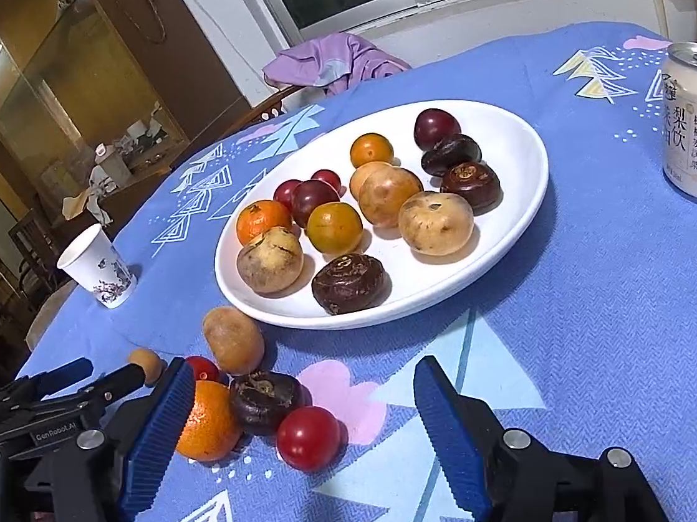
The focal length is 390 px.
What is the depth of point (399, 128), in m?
0.34
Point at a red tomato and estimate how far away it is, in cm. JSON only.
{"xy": [308, 436], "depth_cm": 16.1}
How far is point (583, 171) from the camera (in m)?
0.22
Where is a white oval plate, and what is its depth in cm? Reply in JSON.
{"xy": [513, 149], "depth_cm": 24.1}
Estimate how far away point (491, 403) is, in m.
0.15
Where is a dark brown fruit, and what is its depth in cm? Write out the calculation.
Position in the image: (350, 281)
Opposite edges: (313, 294), (385, 272)
Span in the image = √((385 − 313)² + (294 − 272)²) = 75 px
True span ≈ 4.3 cm
Depth = focal length × true span ÷ span in the image = 390 × 4.3 ÷ 75 = 22.4 cm
